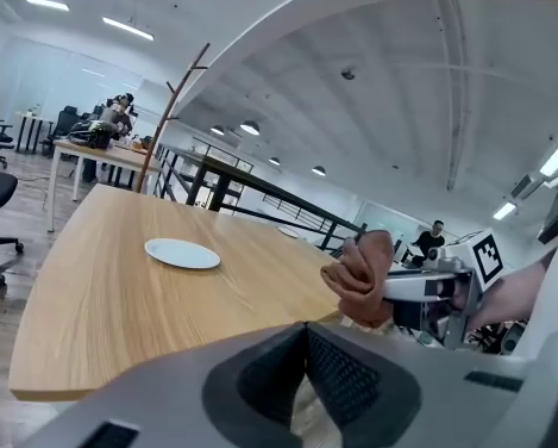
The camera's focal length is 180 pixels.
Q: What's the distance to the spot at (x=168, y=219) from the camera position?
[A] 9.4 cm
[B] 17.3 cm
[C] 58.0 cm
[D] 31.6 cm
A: C
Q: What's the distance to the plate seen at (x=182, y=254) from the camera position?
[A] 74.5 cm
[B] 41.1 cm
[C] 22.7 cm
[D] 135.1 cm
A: B
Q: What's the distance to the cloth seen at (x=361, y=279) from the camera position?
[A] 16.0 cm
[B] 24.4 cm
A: A
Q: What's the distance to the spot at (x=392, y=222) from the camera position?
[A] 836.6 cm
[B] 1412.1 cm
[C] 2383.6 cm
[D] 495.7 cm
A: D
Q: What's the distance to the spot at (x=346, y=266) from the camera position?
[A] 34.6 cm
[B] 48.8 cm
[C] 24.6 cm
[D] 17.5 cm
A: D
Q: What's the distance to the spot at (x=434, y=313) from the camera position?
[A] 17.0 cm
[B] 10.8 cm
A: A
